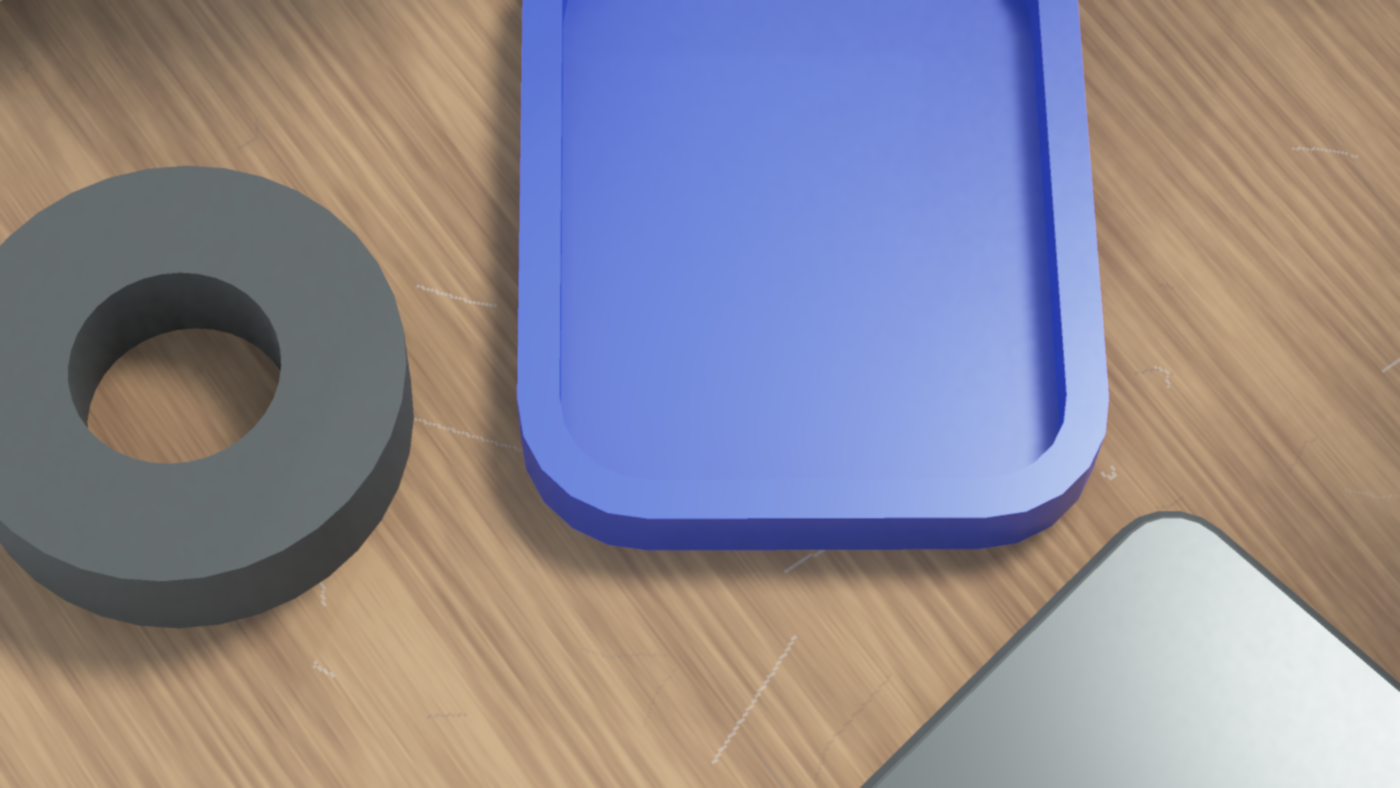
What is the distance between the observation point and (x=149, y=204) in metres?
0.477

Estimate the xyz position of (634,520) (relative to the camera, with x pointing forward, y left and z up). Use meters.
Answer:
(0.464, 0.010, -0.019)

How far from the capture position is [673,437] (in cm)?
47.9

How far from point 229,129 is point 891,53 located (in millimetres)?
109

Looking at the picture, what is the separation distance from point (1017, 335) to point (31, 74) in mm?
167

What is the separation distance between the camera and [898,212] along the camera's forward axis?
1.631ft

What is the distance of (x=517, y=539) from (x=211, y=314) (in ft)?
0.198

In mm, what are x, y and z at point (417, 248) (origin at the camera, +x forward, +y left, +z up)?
(496, 45, 23)

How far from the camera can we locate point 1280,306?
0.495 metres

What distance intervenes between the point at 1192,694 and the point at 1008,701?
0.027m

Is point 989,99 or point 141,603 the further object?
point 989,99

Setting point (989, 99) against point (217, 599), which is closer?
point (217, 599)

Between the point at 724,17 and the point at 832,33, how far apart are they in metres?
0.018

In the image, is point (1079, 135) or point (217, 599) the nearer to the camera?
point (217, 599)

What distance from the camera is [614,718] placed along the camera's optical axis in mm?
462

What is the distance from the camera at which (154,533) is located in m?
0.453

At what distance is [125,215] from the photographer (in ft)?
1.560

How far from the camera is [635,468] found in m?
0.477

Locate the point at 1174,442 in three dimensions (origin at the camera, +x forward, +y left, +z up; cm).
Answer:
(48.4, -7.4, -0.8)

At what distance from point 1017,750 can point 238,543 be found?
0.388ft

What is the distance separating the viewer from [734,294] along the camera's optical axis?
49.0cm
